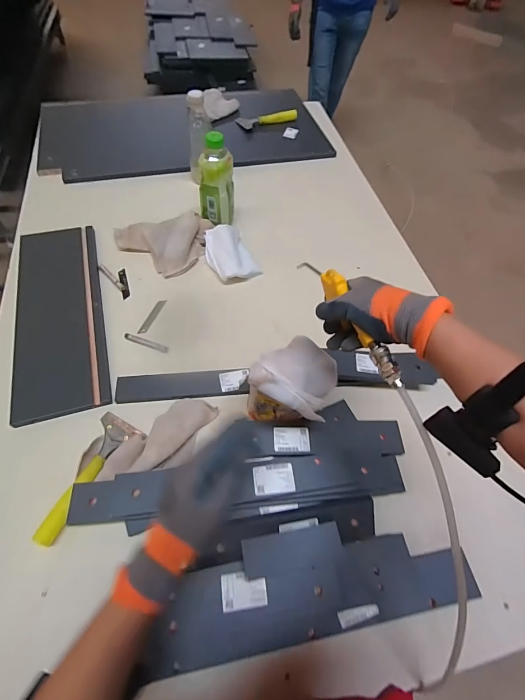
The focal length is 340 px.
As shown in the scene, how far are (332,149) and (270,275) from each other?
0.60 m

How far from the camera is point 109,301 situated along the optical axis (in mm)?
773

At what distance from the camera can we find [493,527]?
1.801ft

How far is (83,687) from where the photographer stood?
276 mm

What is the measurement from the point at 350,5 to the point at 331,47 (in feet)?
0.64

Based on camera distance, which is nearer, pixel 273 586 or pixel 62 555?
pixel 273 586

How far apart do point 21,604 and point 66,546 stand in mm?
85

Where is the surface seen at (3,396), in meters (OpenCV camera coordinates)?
(-0.481, 0.087, 0.624)

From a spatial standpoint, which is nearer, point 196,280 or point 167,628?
point 167,628

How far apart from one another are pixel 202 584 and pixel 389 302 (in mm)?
445

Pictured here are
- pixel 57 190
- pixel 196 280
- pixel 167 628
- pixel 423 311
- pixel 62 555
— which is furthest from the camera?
pixel 57 190

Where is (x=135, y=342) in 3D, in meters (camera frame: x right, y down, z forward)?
(-0.271, -0.016, 0.717)

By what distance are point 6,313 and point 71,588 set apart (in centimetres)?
55.3

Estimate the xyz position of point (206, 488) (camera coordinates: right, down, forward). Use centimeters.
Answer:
(-5.3, 13.1, 31.8)

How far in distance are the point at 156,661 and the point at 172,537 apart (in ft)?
0.91

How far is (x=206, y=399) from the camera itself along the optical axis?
0.64 metres

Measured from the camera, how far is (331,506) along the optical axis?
1.683 feet

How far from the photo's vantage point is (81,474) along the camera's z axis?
0.56 metres

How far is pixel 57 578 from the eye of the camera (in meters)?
0.51

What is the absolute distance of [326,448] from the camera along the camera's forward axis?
0.60 meters

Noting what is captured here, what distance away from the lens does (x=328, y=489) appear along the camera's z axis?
1.818 ft

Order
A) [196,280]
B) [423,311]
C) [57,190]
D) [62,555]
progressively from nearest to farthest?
[423,311] → [62,555] → [196,280] → [57,190]

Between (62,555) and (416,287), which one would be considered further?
(416,287)
